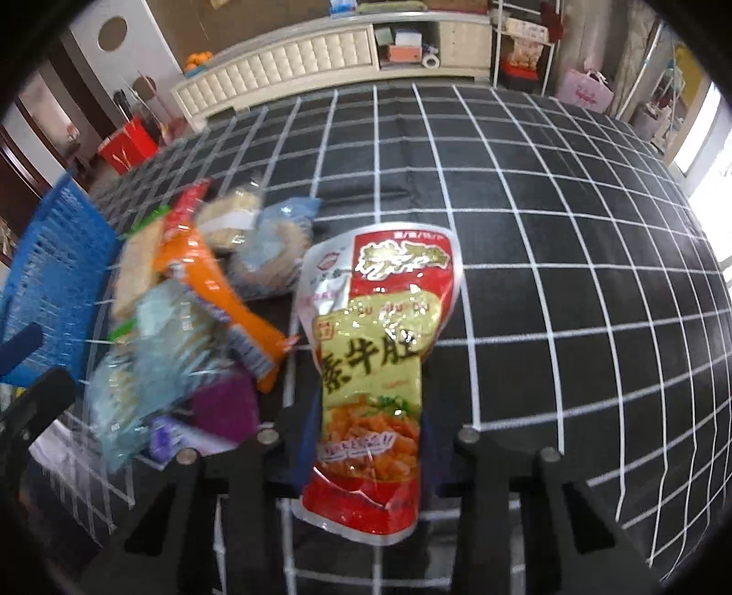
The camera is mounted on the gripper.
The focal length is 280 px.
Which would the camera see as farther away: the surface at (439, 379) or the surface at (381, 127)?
surface at (381, 127)

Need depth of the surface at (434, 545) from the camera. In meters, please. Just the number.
0.104

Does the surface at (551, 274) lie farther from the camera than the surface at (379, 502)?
yes

